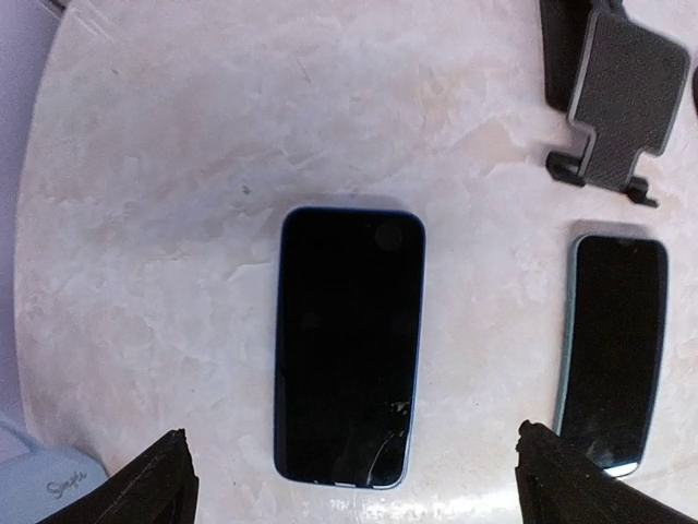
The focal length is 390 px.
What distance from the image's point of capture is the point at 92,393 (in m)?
0.20

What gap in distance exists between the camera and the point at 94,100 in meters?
0.21

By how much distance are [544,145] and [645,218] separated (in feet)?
0.26

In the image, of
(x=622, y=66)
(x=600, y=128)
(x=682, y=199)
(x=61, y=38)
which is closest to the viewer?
(x=622, y=66)

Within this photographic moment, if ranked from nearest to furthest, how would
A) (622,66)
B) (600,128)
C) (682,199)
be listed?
(622,66) → (600,128) → (682,199)

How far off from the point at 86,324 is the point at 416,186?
219mm

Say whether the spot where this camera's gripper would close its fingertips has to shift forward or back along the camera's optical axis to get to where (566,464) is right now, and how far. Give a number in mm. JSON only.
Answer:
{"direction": "back", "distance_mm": 26}

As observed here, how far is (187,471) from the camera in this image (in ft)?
0.29

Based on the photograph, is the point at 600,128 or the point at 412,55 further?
the point at 412,55

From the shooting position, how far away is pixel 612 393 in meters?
0.17

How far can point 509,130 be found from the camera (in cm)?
19.5

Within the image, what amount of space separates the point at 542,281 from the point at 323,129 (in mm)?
145

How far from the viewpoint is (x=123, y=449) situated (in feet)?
0.65

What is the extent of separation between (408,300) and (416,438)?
0.248ft

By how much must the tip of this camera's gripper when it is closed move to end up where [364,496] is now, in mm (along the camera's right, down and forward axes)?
(7, 80, 95)

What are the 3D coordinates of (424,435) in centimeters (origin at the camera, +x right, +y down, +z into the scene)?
(4.0, 9.2, 18.9)

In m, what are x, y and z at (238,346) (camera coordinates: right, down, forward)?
(-0.060, 0.045, 0.198)

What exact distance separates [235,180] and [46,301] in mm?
164

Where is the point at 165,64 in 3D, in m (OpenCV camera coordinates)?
(-0.123, -0.131, 0.212)

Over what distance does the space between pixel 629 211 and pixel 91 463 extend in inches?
14.68

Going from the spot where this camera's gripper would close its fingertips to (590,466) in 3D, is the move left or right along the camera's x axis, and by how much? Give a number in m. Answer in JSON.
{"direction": "right", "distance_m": 0.052}

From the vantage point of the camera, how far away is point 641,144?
0.16 meters

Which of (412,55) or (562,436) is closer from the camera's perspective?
(562,436)

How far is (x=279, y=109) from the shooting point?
8.05 inches

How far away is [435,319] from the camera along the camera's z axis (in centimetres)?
19.2

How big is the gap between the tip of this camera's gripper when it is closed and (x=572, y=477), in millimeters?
55

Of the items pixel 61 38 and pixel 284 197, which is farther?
pixel 61 38
